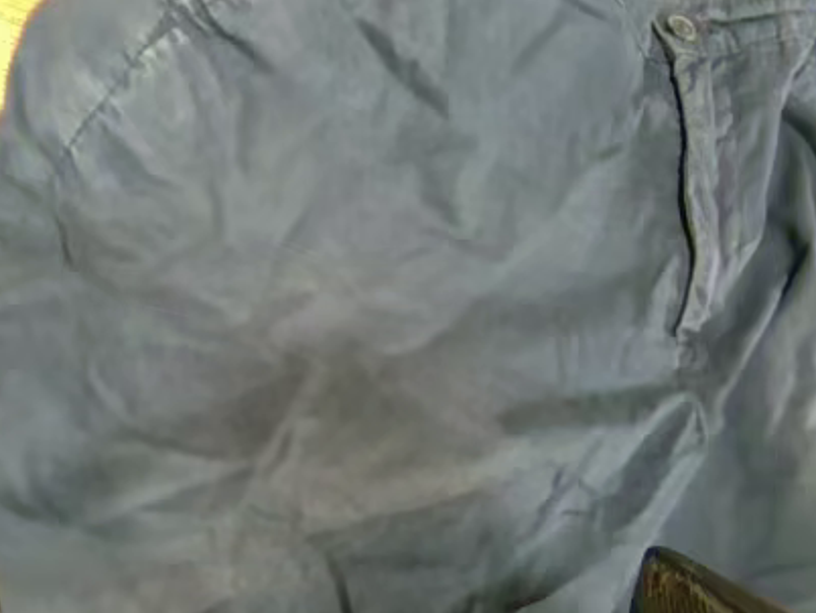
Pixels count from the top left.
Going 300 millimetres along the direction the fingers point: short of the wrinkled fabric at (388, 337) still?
no
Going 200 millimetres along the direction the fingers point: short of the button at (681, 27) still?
yes
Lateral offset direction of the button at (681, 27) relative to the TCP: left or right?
right
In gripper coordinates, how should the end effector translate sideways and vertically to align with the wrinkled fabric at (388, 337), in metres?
0.029 to the right and 0.044 down
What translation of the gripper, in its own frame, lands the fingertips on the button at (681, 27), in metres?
0.183 to the right, 0.072 up and 0.299 forward
